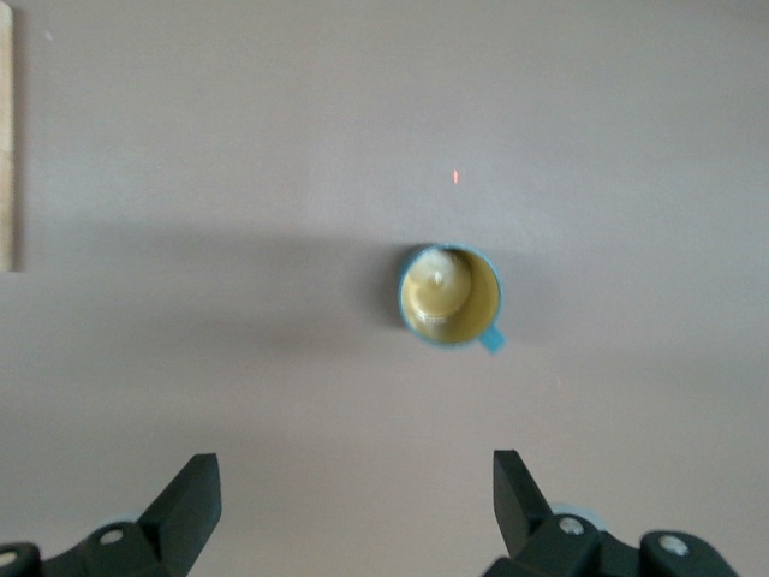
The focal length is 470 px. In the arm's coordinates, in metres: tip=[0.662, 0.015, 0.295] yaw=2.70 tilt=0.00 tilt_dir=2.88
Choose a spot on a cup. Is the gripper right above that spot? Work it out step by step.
Cup: at (449, 287)
Spot straight below the gripper: (372, 317)
Gap right in the image: about 0.075 m
Gap up in the image: about 0.029 m
Image right, in the arm's axes = (cos(yaw), sin(yaw)) = (cos(2.70), sin(2.70)) = (-0.904, 0.427)
Image up, in the arm's axes = (-sin(yaw), cos(yaw)) = (-0.427, -0.904)
Move = gap right * image right + gap up * image up = 0.075 * (-0.904, 0.427) + 0.029 * (-0.427, -0.904) = (-0.080, 0.006) m
Target = tip + move = (0.662, 0.015) + (-0.080, 0.006) = (0.582, 0.021) m
Distance to move = sqrt((-0.080)^2 + 0.006^2) = 0.080 m
Lined up (within 0.02 m)? 0.080 >= 0.02, so no
